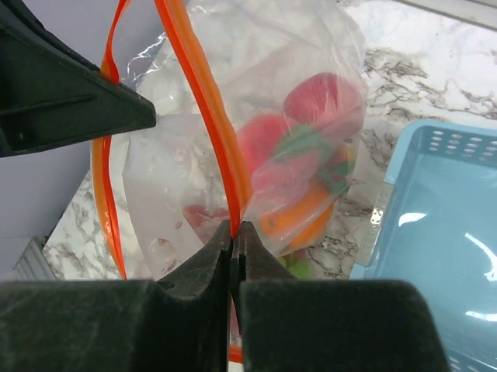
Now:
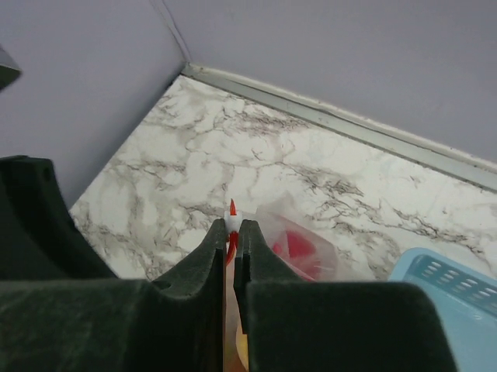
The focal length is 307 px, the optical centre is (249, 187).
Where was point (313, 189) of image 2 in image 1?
[368, 73]
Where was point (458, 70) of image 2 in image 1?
out of view
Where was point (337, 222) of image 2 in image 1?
[392, 108]
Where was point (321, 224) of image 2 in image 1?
[375, 111]
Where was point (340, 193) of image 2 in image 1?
[399, 75]
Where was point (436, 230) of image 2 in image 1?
out of view
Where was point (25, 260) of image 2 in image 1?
moved
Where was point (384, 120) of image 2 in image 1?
out of view
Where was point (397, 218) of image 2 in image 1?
[465, 101]
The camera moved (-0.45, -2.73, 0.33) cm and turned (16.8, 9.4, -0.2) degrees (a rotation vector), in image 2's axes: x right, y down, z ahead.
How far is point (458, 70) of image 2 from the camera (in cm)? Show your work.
Match in image 1: out of view, so can't triangulate
Depth ≈ 30.4 cm
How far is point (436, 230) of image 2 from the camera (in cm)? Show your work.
Match in image 1: out of view, so can't triangulate
Depth ≈ 35.8 cm
